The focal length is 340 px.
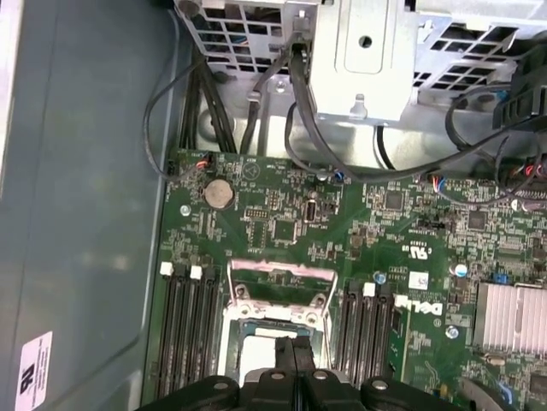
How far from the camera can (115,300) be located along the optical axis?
0.195 meters

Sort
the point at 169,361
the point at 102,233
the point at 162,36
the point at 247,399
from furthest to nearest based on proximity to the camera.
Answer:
the point at 169,361, the point at 162,36, the point at 102,233, the point at 247,399

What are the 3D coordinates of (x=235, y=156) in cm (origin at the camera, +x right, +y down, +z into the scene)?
(-2.6, -3.8, 24.4)

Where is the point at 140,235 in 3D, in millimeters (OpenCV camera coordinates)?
(-85, 17, 219)

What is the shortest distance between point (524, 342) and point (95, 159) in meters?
0.281

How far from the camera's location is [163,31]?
0.219 metres

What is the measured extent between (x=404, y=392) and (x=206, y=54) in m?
0.221

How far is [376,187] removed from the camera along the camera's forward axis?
238mm

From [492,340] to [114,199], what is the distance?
251 mm

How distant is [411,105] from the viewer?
252 millimetres

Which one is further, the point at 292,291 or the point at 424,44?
the point at 292,291

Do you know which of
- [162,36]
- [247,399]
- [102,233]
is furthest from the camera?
[162,36]

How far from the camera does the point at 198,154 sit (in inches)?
9.67

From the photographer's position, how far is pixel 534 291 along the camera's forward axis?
0.223 meters

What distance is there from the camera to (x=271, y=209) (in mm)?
241

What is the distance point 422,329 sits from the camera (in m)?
0.233

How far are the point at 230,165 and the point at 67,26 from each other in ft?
0.426

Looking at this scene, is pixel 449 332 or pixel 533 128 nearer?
pixel 533 128

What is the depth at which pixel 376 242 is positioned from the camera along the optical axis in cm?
23.7

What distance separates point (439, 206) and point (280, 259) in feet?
0.383

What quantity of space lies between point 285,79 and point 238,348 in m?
0.197

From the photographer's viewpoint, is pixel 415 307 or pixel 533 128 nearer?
pixel 533 128

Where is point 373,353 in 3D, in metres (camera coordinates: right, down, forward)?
(0.070, 0.098, 0.231)
